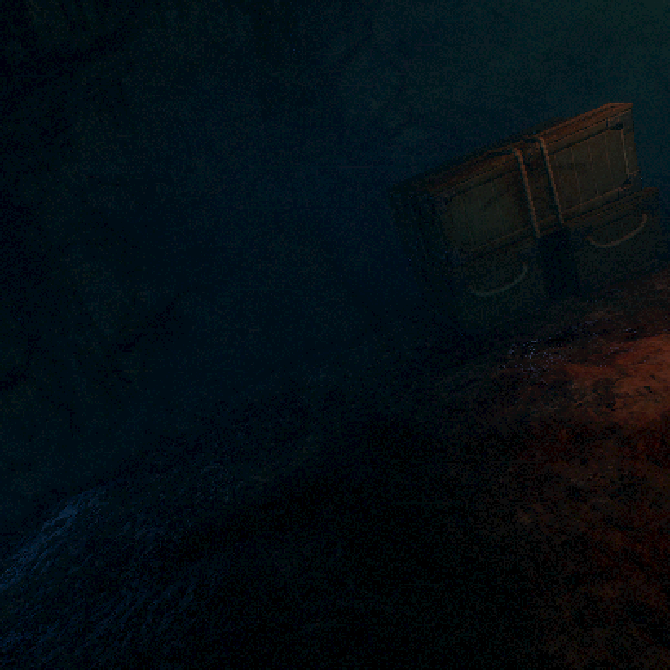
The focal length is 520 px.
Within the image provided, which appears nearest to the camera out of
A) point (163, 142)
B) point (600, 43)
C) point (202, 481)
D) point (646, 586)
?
point (646, 586)

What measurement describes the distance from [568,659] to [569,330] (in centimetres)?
374

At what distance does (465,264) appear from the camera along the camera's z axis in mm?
5924

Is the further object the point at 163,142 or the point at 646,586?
the point at 163,142

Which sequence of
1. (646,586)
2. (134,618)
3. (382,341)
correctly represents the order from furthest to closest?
(382,341) > (134,618) > (646,586)

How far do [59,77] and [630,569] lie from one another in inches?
287

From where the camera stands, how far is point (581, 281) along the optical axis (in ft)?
20.0

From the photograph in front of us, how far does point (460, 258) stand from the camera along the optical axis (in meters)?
5.90

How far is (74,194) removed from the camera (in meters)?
7.22

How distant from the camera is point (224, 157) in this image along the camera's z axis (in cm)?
879

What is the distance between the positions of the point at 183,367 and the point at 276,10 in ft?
16.6

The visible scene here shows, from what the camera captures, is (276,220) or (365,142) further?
(365,142)

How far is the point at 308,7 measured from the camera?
8.05 meters

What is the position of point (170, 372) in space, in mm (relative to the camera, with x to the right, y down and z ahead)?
(-2545, 598, 7787)

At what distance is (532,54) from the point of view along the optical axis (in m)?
8.62

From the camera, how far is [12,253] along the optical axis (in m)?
6.79

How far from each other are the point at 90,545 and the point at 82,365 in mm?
2653

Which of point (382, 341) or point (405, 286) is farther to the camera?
point (405, 286)

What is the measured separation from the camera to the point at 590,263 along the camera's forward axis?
609 centimetres

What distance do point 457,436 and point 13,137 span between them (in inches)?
243

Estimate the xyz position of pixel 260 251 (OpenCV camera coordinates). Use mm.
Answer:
(-1239, -1280, 8526)

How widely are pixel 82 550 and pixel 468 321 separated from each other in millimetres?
4804

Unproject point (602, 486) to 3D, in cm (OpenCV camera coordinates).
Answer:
(166, 97, 334)
